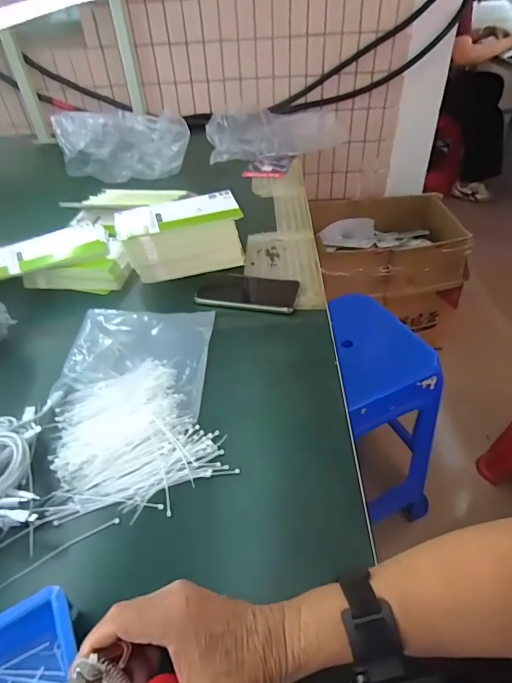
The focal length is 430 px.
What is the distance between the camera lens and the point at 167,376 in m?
0.559

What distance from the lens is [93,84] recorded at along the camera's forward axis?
115.6cm

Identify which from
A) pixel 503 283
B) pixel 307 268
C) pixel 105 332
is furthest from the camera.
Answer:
pixel 503 283

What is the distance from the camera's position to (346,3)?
1069mm

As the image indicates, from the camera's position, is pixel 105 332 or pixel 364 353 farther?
pixel 364 353

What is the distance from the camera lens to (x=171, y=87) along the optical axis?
1.178 meters

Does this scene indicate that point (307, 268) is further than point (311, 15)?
No

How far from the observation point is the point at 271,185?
37.25 inches

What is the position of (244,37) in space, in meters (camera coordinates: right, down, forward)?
(-0.029, -0.788, 1.109)

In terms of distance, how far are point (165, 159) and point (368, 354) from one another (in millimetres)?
652

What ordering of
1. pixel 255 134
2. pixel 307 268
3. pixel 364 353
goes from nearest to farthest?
pixel 307 268 < pixel 364 353 < pixel 255 134

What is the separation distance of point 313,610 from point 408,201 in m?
1.428

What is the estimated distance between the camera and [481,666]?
0.353 meters

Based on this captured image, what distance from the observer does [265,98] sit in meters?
1.218

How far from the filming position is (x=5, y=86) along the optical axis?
3.664ft

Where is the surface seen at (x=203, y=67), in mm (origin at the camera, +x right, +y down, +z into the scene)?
(-142, -738, 1152)

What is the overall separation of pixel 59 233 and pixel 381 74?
1.003 meters

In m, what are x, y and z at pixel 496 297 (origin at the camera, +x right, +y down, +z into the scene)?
(1.351, -0.246, 2.399)

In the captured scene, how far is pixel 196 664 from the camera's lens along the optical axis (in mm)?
284

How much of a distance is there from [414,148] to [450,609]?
1379mm

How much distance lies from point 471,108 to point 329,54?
4.350 feet

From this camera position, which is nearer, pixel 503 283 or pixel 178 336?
pixel 178 336

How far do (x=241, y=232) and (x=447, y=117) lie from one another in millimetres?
2029
